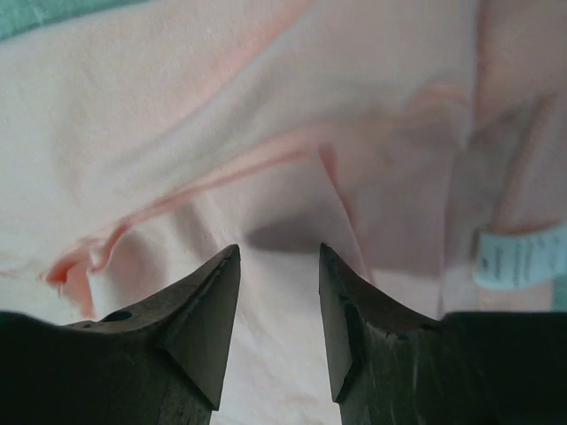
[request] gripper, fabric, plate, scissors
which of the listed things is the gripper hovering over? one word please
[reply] fabric
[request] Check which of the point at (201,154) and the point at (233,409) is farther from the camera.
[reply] The point at (233,409).
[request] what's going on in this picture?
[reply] a black two-fingered gripper is held open over a crumpled pile of pale pinkish fabric, with a bit of green surface showing at the edges.
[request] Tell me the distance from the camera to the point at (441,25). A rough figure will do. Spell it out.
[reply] Eleven centimetres.
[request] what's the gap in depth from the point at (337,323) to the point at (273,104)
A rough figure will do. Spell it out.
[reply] Five centimetres.
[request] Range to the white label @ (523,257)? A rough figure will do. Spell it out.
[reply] Fourteen centimetres.
